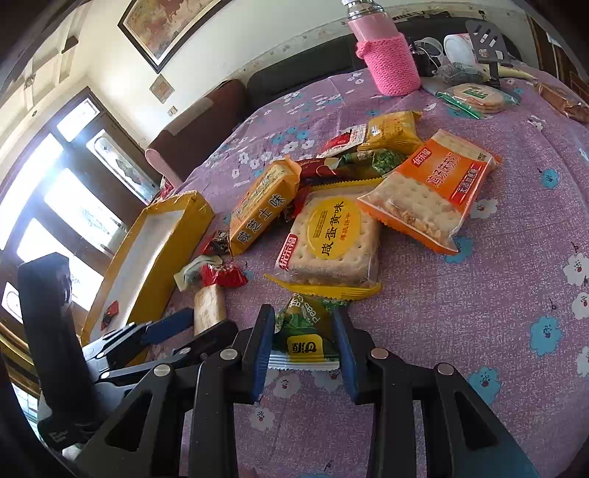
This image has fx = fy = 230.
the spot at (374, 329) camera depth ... 12.1 centimeters
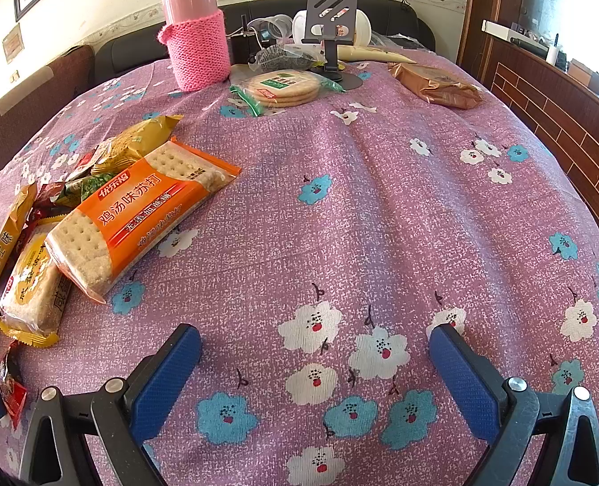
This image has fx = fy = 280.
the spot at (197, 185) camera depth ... 15.4 centimeters
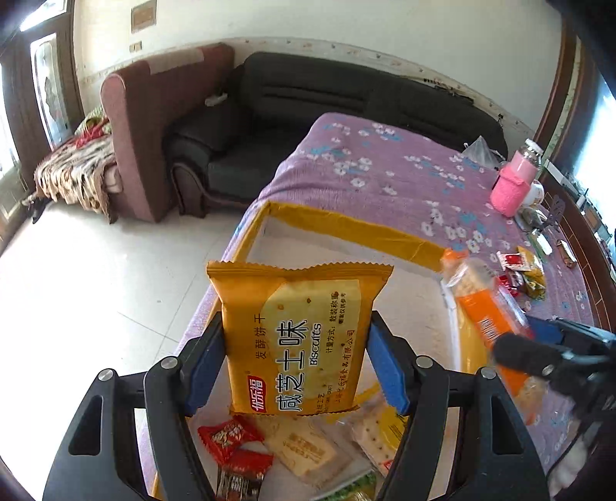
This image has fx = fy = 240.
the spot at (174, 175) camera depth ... 110.2 centimeters
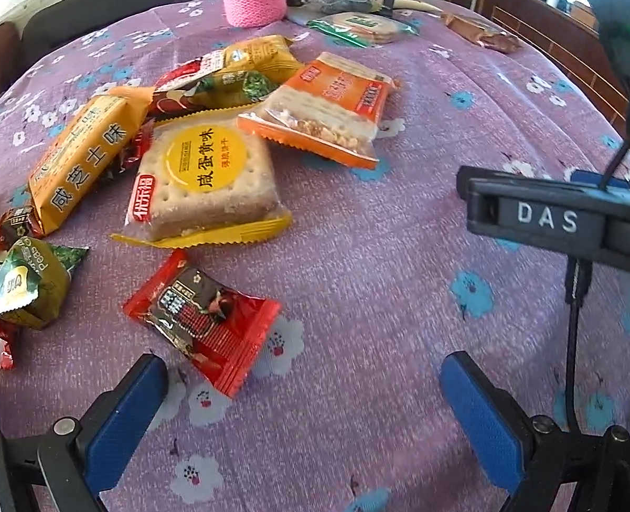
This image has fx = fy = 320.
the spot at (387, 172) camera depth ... 16.8 centimeters
